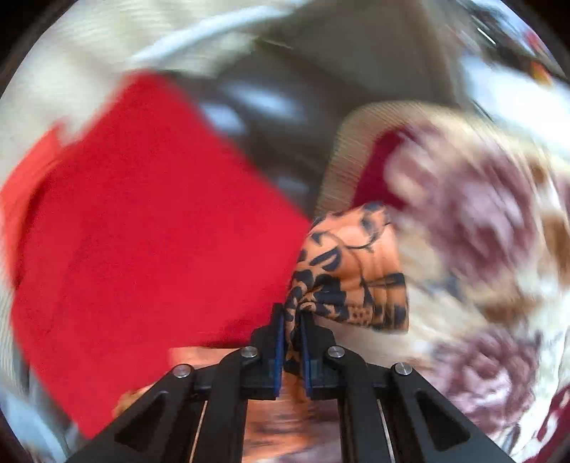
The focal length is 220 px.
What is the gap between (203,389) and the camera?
0.216 feet

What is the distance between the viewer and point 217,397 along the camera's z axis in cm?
5.7

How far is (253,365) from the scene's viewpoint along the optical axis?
8.0 centimetres
